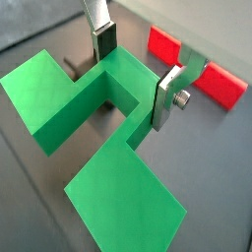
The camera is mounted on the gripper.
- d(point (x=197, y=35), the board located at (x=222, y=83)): 0.317 m
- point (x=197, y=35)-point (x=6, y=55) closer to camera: point (x=197, y=35)
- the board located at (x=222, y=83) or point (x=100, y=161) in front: point (x=100, y=161)
